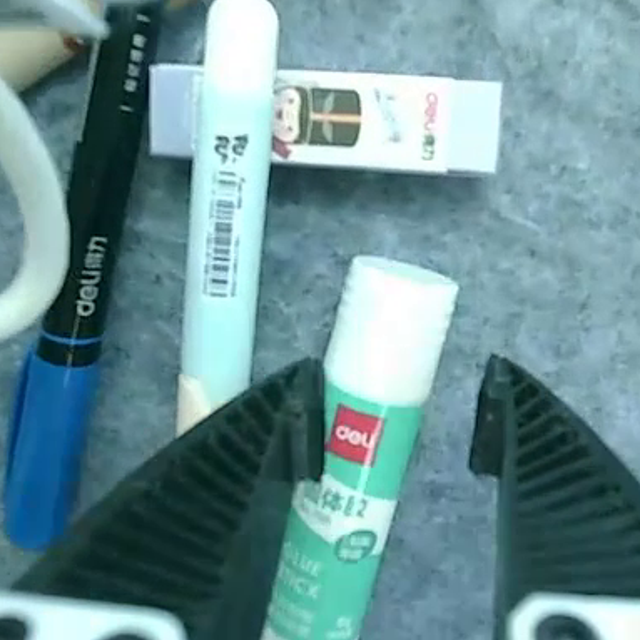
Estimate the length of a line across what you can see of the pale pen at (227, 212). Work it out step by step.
Physical size ≈ 1.2 cm
Edges: (190, 210), (265, 216)
Apparent size = √((265 - 190)² + (216 - 210)²) = 75 px
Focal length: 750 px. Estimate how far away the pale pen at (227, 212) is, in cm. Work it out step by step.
Depth = focal length × physical size / apparent size = 750 × 1.2 / 75 = 12.0 cm
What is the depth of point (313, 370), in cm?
13.0
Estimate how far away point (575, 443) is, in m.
0.106
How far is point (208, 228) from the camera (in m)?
0.121
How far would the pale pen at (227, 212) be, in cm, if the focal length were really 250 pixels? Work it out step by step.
Depth = focal length × physical size / apparent size = 250 × 1.2 / 75 = 4.0 cm
